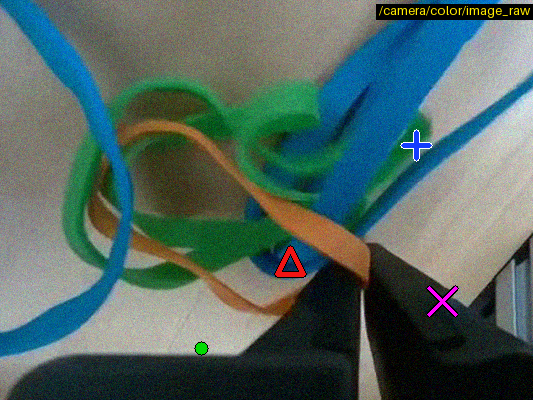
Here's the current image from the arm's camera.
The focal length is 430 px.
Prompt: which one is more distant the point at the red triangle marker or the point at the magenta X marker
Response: point at the red triangle marker

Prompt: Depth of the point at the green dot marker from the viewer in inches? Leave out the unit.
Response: 4.5

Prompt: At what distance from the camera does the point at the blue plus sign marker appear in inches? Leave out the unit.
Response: 3.5

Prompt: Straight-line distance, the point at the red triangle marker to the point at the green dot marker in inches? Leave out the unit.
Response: 1.5

